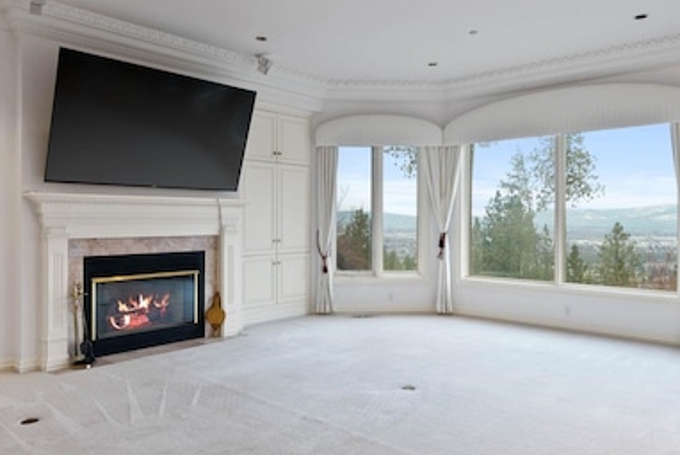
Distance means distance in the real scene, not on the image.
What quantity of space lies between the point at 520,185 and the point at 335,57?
277 centimetres

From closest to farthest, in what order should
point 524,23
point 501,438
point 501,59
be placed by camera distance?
point 501,438 → point 524,23 → point 501,59

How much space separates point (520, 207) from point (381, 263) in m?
1.92

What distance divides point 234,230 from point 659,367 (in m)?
4.28

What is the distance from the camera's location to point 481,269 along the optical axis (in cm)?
686

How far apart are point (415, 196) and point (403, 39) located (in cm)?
245

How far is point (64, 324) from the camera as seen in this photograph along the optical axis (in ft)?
14.9

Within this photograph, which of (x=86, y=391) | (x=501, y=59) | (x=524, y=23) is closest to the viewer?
(x=86, y=391)

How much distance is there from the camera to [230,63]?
5645 millimetres

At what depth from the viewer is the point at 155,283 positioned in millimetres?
5252

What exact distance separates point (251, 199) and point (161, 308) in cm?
170

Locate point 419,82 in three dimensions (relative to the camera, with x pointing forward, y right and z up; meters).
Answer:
(6.77, 1.02, 1.87)

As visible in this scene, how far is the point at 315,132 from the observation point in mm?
6918

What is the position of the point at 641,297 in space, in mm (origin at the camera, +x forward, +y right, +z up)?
(5460, 3163, -735)

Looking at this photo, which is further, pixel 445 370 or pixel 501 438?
pixel 445 370

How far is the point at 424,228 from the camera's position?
704cm

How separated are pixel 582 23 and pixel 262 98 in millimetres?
3504

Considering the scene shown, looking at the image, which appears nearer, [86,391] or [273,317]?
[86,391]

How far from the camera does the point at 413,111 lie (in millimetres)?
7001

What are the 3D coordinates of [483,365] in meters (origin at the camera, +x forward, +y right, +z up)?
(4.50, 1.23, -1.18)

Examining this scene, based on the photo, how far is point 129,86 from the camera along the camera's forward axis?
185 inches

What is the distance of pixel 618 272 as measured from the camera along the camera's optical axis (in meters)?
5.78

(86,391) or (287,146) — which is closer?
(86,391)
